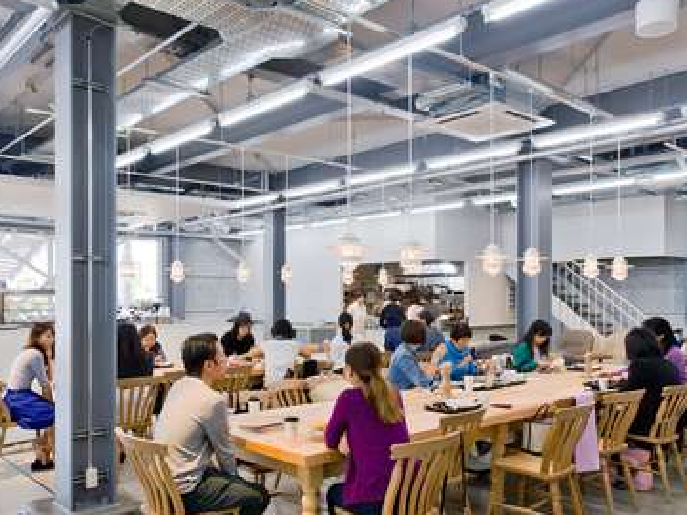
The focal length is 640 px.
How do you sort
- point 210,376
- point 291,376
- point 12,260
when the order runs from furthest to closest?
point 12,260, point 291,376, point 210,376

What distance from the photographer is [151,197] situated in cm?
980

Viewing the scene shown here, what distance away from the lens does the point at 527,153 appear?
8.28m

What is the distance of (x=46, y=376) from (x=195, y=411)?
2.71 metres

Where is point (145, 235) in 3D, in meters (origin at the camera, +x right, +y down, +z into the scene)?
(-4.95, -0.53, 16.11)

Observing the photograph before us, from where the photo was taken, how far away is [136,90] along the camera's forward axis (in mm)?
5853

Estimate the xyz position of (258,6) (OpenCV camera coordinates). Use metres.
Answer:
(-0.51, -1.50, 3.92)

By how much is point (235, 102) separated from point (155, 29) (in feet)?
9.31

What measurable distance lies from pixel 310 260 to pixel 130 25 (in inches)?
402

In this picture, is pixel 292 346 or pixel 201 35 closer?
pixel 201 35

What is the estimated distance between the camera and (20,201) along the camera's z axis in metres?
10.0

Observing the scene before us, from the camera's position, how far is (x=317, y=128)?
29.5 feet

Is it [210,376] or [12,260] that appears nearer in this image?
[210,376]

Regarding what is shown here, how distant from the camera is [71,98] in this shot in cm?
414

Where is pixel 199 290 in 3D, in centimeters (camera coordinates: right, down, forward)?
(-388, 92, 1724)

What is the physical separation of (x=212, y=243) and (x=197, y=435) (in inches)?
588

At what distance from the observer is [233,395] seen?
580 cm

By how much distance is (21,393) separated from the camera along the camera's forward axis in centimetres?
494

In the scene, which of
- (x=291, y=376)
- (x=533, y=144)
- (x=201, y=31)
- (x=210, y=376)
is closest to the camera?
(x=210, y=376)

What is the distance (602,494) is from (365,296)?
10119 mm

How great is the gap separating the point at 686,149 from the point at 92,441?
7553 mm

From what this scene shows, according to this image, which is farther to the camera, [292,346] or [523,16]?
[292,346]

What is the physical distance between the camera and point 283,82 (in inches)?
262
